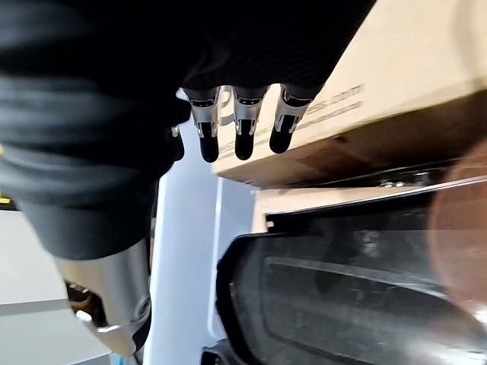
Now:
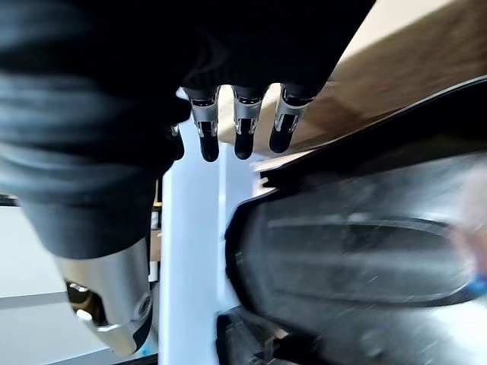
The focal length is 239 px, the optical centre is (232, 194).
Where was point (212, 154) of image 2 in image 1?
on the gripper
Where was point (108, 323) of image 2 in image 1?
on the gripper
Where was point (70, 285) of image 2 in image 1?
on the gripper
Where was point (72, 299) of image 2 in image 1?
on the gripper
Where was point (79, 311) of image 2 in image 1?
on the gripper
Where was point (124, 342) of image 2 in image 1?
on the gripper
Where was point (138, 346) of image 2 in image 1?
on the gripper
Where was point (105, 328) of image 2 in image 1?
on the gripper
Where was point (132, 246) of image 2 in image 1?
on the gripper
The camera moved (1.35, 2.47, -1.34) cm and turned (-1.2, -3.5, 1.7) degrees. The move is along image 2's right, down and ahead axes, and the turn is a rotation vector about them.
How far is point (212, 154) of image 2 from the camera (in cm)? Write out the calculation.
Match in image 1: it moves with the camera, so can't triangulate
Depth ≈ 16.0 cm
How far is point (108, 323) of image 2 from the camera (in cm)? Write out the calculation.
Match in image 1: it moves with the camera, so can't triangulate
Depth ≈ 6.8 cm
